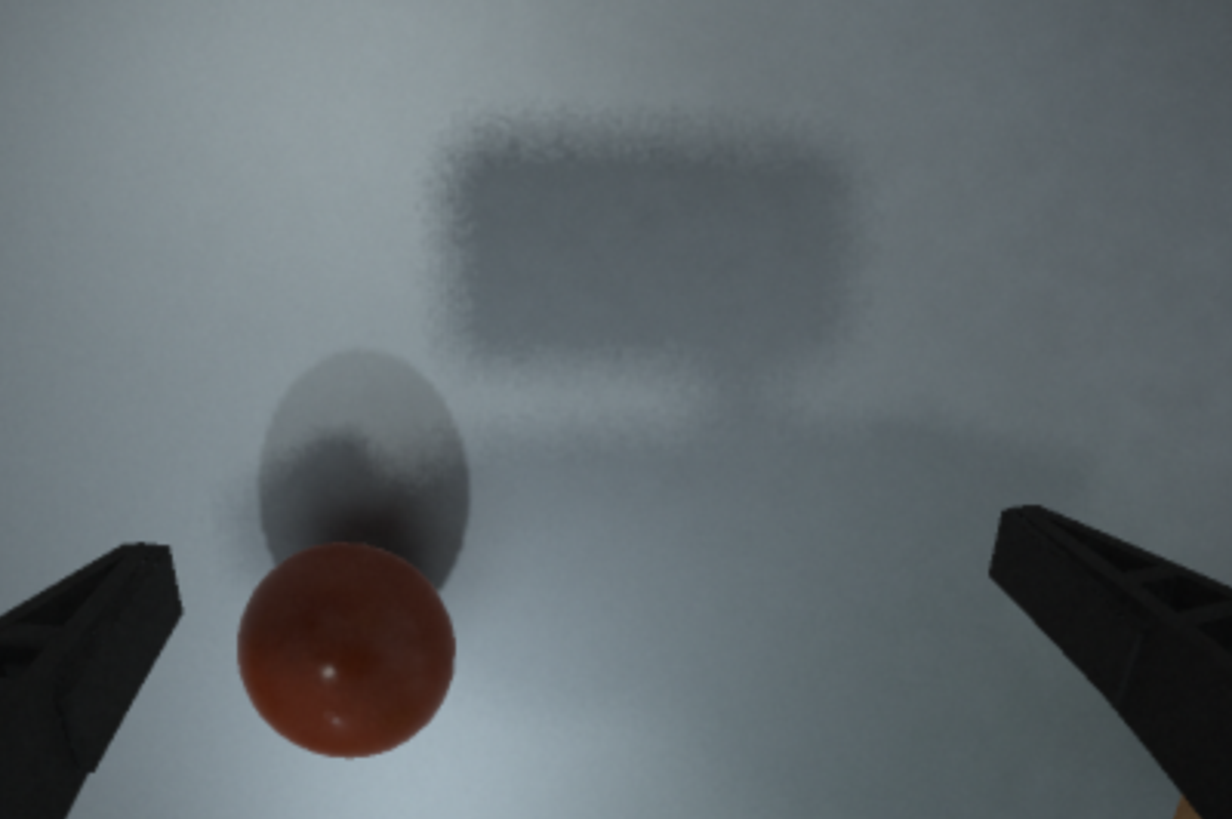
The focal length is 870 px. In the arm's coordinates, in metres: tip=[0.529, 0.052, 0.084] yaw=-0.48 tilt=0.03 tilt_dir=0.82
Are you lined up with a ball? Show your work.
Ball: at (346, 651)
Where the gripper would land: (553, 390)
Offset right in the image ≈ -0.039 m
Offset up in the image ≈ -0.034 m
Image right, in the arm's axes = (cos(yaw), sin(yaw)) = (cos(-0.48), sin(-0.48)) = (0.887, -0.462)
Image up, in the arm's axes = (-sin(yaw), cos(yaw)) = (0.462, 0.887)
Move = offset right × image right + offset up × image up = -0.039 × (0.887, -0.462) + (-0.034) × (0.462, 0.887) = (-0.050, -0.012) m
New position = tip + move = (0.529, 0.052) + (-0.050, -0.012) = (0.479, 0.040) m
Distance to move = √((-0.050)² + (-0.012)²) = 0.051 m
Lined up (within 0.02 m)? 0.051 ≥ 0.02, so no
